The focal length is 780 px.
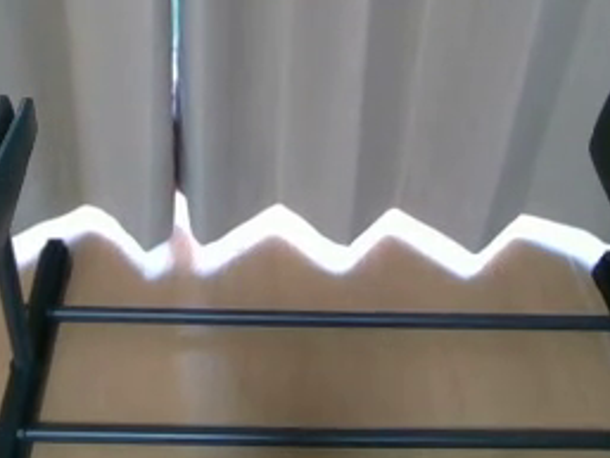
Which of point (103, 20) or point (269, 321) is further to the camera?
point (269, 321)

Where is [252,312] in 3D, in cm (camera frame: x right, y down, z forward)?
(-6.8, 10.3, 101.0)

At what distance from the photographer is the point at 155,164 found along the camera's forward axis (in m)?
0.97

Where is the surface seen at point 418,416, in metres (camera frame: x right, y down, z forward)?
(0.129, 0.212, 0.929)

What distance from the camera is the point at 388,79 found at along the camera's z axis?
0.94 m

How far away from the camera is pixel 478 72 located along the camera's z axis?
923 mm

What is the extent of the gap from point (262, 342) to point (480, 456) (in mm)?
284

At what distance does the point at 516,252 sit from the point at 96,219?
0.60 metres

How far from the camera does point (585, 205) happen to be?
1.10 m

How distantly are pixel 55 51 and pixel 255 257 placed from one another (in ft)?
1.28

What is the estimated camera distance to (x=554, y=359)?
3.271ft

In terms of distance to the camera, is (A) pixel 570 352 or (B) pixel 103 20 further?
(A) pixel 570 352

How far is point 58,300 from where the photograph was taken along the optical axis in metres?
1.00

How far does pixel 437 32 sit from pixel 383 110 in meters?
0.12

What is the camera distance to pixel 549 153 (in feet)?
3.49

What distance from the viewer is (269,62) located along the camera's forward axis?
3.060 feet

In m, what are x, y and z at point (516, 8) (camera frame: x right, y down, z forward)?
(0.231, -0.244, 0.851)

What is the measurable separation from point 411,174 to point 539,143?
0.17 metres

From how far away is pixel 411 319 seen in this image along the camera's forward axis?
1015 millimetres

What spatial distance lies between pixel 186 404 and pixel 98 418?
10.1 cm

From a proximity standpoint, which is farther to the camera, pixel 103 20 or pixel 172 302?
pixel 172 302
